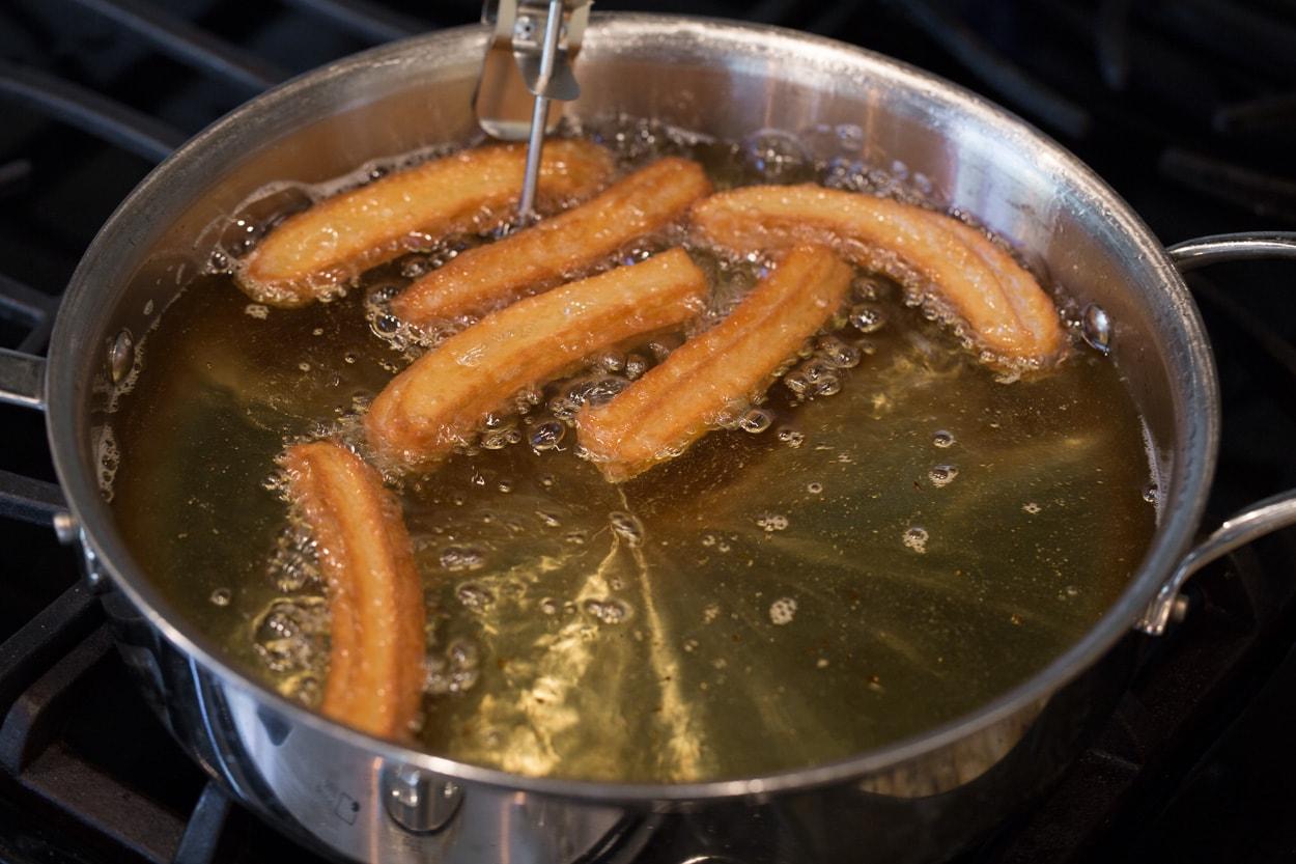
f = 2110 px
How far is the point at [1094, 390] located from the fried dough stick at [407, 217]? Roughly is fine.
approximately 197 mm
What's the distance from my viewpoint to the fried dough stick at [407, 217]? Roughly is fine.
approximately 595 mm
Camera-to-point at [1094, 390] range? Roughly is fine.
approximately 574 mm
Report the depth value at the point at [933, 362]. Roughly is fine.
approximately 578 mm
